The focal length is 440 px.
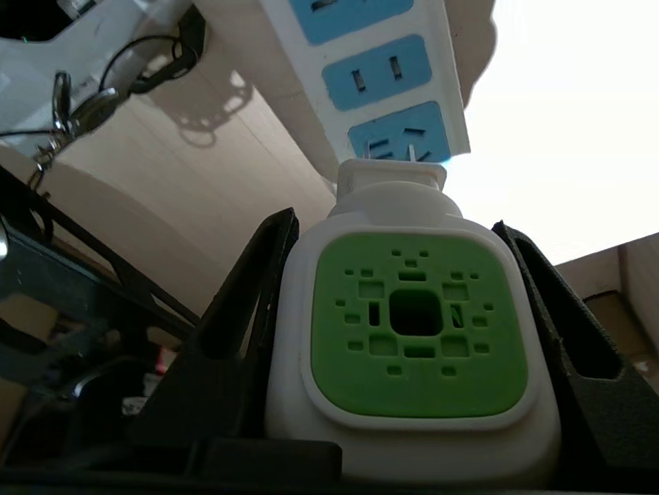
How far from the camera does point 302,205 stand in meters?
1.232

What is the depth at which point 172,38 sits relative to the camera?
694 millimetres

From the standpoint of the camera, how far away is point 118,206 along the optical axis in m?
1.239

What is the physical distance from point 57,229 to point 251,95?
0.720 meters

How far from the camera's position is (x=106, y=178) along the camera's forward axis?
1.173 meters

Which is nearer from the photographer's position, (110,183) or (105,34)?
(105,34)

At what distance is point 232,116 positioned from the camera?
40.68 inches

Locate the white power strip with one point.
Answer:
(388, 69)

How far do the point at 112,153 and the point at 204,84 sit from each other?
1.044 ft

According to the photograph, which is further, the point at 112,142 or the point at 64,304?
the point at 112,142

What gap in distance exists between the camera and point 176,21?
0.675m

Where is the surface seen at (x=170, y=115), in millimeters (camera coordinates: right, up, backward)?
(-360, 300, -1035)

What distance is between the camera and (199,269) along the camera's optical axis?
4.709 ft

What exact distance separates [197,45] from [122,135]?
449mm

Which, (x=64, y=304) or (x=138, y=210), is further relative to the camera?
(x=138, y=210)

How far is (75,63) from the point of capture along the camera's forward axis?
68.5 centimetres

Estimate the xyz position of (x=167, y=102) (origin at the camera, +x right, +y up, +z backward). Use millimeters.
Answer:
(-358, 324, -1012)

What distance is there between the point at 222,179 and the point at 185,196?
0.121 meters
